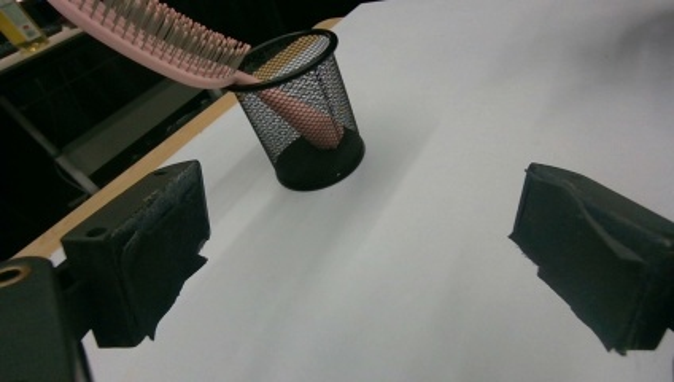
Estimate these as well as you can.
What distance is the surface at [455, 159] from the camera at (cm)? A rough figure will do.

26 cm

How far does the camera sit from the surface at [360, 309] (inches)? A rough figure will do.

8 in

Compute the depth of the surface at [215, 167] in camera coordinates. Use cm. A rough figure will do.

36 cm

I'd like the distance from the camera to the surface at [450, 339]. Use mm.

168 mm

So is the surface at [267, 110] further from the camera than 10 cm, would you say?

yes

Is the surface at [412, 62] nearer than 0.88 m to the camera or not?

yes

